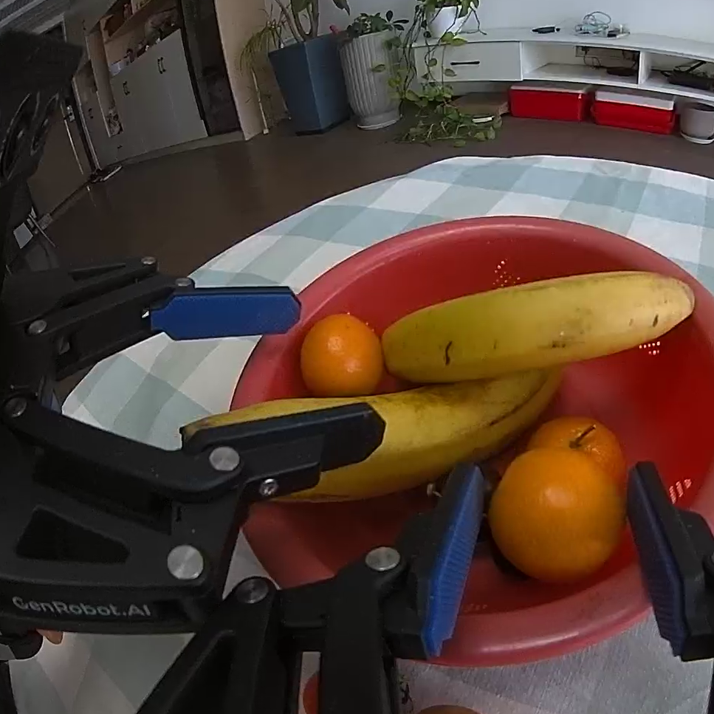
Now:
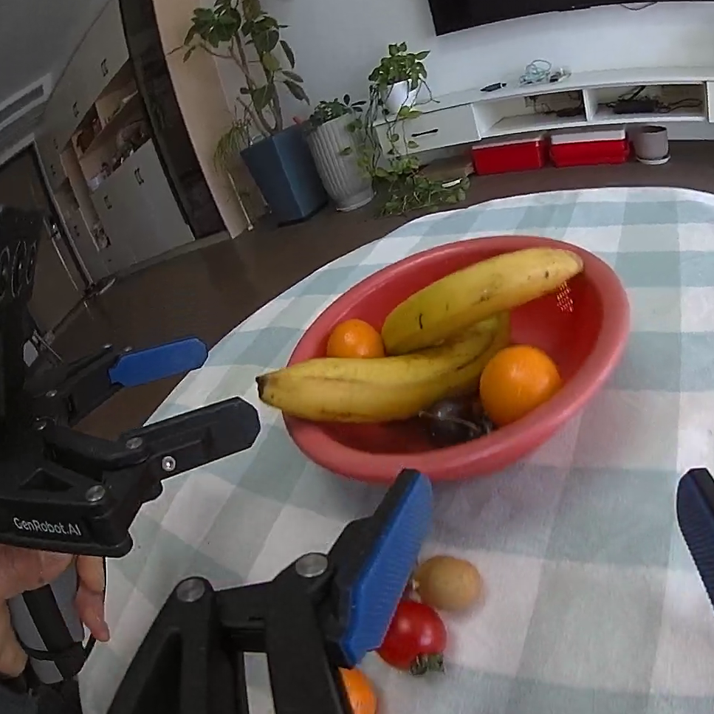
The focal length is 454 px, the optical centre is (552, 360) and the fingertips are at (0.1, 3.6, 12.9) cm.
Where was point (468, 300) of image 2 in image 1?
[532, 341]
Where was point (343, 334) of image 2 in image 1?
[327, 336]
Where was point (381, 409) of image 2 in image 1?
[369, 482]
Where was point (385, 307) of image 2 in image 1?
[394, 305]
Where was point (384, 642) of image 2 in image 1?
out of view
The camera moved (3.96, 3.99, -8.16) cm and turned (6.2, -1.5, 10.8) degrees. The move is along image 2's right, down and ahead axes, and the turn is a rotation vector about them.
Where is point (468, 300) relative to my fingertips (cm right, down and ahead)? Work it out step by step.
Same point in image 1: (532, 341)
Lens distortion: small
Without the rotation = (532, 341) rotated by (-6.2, 1.5, -10.8) degrees = (545, 393)
Shift in y = 393 - 300 = 93 px
Pixels from centre = 393 - 360 = 33 px
Depth = (focal length * move down - pixels from centre * move ahead) / shift = (454 * 3.99 - 33 * (-8.16)) / 93 = (1811.46 - (-269.28)) / 93 = 2080.74 / 93 = 22.4 cm
Right of the camera = (x - centre x) * depth / focal length = (468 - 552) * 22.4 / 454 = -4.1 cm
Down from the camera = (y - centre y) * depth / focal length = (300 - 360) * 22.4 / 454 = -3.0 cm
Offset = (right, down, depth) - fingertips = (-4.1, -3.0, 22.4) - (0.1, 3.6, 12.9) = (-4.2, -6.6, 9.5) cm
Between the fingers? no
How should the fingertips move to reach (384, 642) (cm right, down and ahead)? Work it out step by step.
Same point in image 1: out of view, so can't triangulate
Depth by eye ≈ 14.2 cm
Right of the camera ≈ -6.5 cm
Down from the camera ≈ 10.9 cm
Offset = (right, down, depth) - fingertips = (-6.5, 10.9, 14.2) - (0.1, 3.6, 12.9) = (-6.6, 7.3, 1.3) cm
Between the fingers? no
